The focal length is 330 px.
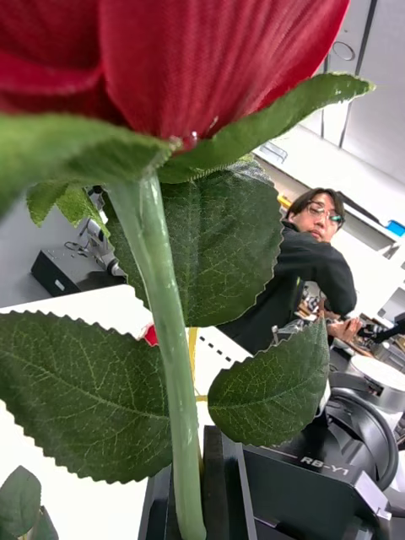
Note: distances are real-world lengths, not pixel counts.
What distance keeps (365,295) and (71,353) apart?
270.6 centimetres

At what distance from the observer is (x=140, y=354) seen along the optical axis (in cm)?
9.0

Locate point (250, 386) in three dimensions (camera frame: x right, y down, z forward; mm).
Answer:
(16, 37, 105)

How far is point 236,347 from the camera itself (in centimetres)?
76.8

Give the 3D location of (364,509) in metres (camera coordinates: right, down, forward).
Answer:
(0.092, 0.135, 0.185)

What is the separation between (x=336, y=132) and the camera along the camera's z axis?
5.083 meters

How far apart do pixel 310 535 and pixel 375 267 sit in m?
2.591

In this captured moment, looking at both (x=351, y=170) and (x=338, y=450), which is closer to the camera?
(x=338, y=450)

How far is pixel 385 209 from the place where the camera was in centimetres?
527.0

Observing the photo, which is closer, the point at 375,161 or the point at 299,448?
the point at 299,448

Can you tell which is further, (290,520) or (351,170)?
(351,170)

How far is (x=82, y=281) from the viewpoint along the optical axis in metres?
2.127

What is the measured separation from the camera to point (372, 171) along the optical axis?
17.393 feet

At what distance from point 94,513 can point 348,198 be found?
5.852m

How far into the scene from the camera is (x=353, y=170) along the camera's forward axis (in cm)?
540.0

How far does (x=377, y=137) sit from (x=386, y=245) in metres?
1.737

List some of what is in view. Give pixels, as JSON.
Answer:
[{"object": "pale green stem", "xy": [174, 363]}]

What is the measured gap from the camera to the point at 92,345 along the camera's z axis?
8.7 centimetres
